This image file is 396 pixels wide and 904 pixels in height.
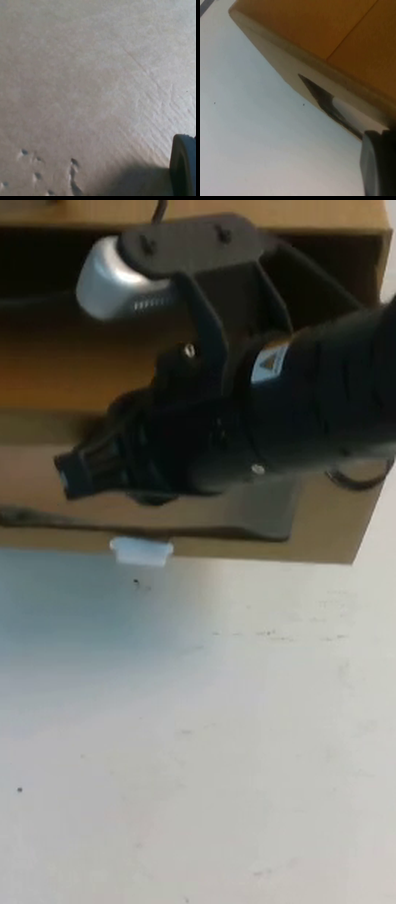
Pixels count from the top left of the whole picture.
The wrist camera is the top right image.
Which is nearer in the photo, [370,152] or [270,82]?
[370,152]

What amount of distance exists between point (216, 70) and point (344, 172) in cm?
31.6

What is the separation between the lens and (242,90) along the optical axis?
1.504 ft

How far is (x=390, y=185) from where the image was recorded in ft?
0.228

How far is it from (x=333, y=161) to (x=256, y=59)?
246 millimetres

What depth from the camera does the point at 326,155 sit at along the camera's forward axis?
0.364 meters

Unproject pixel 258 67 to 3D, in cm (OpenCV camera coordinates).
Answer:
(-7.6, -5.8, 47.1)

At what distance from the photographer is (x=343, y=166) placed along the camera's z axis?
351 millimetres

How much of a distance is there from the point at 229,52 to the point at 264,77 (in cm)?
11.0

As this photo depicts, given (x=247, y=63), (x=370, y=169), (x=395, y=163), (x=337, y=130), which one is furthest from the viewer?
(x=247, y=63)

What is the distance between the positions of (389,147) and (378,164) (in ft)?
0.040

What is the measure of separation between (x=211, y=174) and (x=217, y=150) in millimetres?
39

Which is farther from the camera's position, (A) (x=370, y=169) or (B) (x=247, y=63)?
(B) (x=247, y=63)

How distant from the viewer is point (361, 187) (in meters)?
0.333

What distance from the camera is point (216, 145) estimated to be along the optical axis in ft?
1.360

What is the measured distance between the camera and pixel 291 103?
1.369 feet

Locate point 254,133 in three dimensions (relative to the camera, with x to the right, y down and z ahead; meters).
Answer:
(-0.074, 0.060, 0.412)

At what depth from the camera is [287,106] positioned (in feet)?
1.372

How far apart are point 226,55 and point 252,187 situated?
0.273 m

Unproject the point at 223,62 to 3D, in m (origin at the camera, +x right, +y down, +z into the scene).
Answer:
(-0.151, -0.073, 0.500)

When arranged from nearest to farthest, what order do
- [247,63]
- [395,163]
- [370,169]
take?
[395,163] < [370,169] < [247,63]

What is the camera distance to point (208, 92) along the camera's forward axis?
18.57 inches
